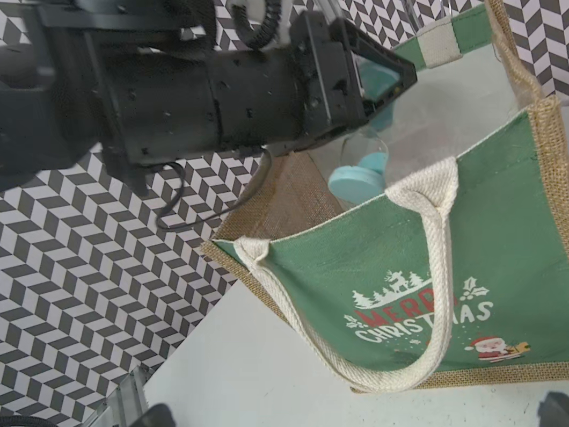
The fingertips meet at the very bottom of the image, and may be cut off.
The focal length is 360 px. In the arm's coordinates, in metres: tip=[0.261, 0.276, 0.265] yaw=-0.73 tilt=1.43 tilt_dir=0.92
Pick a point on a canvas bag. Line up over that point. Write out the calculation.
Canvas bag: pixel (488, 244)
Where the gripper would land: below the image
Gap right in the image ≈ 0.060 m
Gap up in the image ≈ 0.119 m
Image right, in the arm's axes = (cos(yaw), sin(yaw)) = (cos(-0.73), sin(-0.73)) = (0.745, -0.667)
Image up, in the arm's axes = (-sin(yaw), cos(yaw)) = (0.667, 0.745)
Move = gap right * image right + gap up * image up = 0.060 * (0.745, -0.667) + 0.119 * (0.667, 0.745) = (0.124, 0.049) m
Goal = tip + move = (0.261, 0.276) + (0.124, 0.049) = (0.385, 0.325) m
Distance to move = sqrt(0.124^2 + 0.049^2) = 0.133 m
Lined up to begin with (within 0.02 m)? 0.133 >= 0.02, so no
